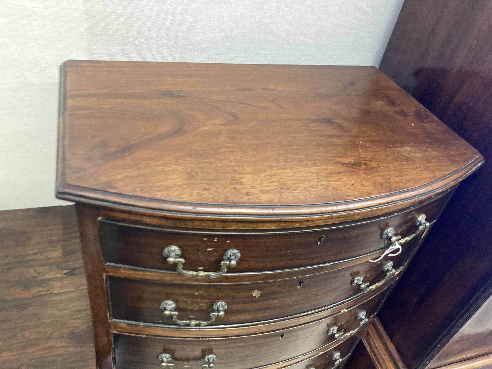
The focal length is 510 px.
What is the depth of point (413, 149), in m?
0.872
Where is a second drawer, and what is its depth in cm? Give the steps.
Location: (246, 294)
Edge pixels: (111, 309), (391, 279)
Size in the image = sqrt((391 - 111)**2 + (309 - 279)**2) = 282 px
Physical size ~ 47.8 cm
Distance from the camera = focal length * physical size / size in the image = 510 * 47.8 / 282 = 86.4 cm
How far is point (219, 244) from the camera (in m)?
0.749
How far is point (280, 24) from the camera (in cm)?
110.3
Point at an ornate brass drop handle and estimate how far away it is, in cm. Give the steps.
Location: (176, 254)
Edge pixels: (162, 255), (235, 264)
Size in the image = sqrt((235 - 162)**2 + (264 - 255)**2) = 74 px
Physical size ~ 10.9 cm
Distance from the camera = focal length * physical size / size in the image = 510 * 10.9 / 74 = 75.1 cm
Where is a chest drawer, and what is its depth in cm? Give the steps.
Location: (254, 243)
Edge pixels: (104, 253), (439, 213)
Size in the image = sqrt((439 - 104)**2 + (253 - 213)**2) = 337 px
Physical size ~ 51.0 cm
Distance from the camera = focal length * physical size / size in the image = 510 * 51.0 / 337 = 77.2 cm
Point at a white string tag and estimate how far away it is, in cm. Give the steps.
Location: (388, 251)
Edge pixels: (371, 261), (400, 246)
Size in the image = sqrt((400 - 371)**2 + (261 - 246)**2) = 33 px
Physical size ~ 5.8 cm
Distance from the camera = focal length * physical size / size in the image = 510 * 5.8 / 33 = 89.6 cm
